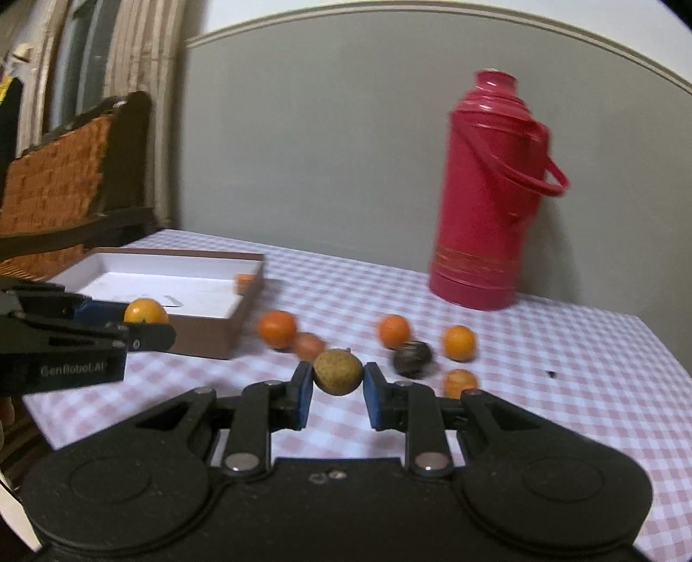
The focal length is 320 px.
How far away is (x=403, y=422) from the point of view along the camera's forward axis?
0.094 meters

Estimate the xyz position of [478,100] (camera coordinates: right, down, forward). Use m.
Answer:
(0.200, -0.274, 0.366)

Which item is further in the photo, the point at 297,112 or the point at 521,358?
the point at 297,112

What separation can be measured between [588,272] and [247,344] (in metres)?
0.607

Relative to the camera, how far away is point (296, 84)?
57.4 cm

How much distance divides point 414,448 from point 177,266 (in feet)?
1.606

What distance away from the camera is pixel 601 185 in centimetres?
42.1

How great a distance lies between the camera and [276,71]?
1.894 ft

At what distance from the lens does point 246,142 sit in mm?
661

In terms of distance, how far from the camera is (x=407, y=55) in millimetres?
478

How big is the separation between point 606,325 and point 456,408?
1.770 feet

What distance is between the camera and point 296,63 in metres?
0.556

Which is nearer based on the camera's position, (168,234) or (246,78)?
(246,78)

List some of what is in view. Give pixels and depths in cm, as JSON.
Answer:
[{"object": "box", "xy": [143, 276], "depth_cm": 45.4}, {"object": "checked tablecloth", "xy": [562, 389], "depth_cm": 26.5}, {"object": "small tan-brown round fruit", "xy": [338, 368], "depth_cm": 13.3}]

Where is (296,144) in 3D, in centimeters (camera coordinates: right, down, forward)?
(-8.8, -31.2, 62.1)

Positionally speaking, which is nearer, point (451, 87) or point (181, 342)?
point (181, 342)

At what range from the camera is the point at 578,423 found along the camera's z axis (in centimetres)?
21.7

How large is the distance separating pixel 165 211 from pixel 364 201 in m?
0.553
